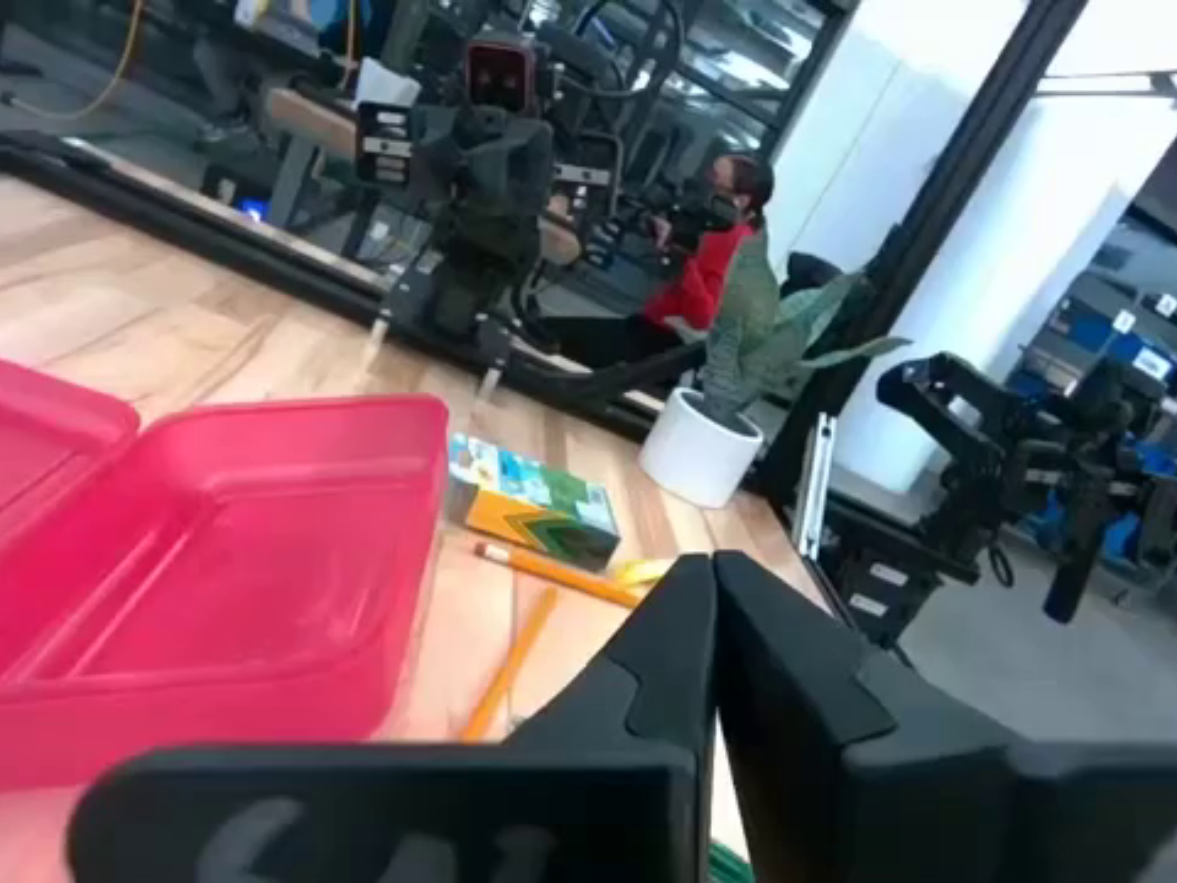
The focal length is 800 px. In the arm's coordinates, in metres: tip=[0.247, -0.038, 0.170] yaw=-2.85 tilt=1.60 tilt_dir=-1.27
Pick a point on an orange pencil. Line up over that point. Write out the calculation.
Orange pencil: pixel (530, 562)
Spot straight below the gripper: below the image
Offset right in the image ≈ 0.011 m
Offset up in the image ≈ 0.344 m
Image right, in the arm's axes = (cos(yaw), sin(yaw)) = (cos(-2.85), sin(-2.85)) = (-0.958, -0.287)
Image up, in the arm's axes = (-sin(yaw), cos(yaw)) = (0.287, -0.958)
Move = offset right × image right + offset up × image up = 0.011 × (-0.958, -0.287) + 0.344 × (0.287, -0.958) = (0.088, -0.333) m
Target = tip + move = (0.247, -0.038) + (0.088, -0.333) = (0.335, -0.371) m
Distance to move = √(0.088² + (-0.333)²) = 0.344 m
Already lined up (within 0.02 m)? 0.344 ≥ 0.02, so no
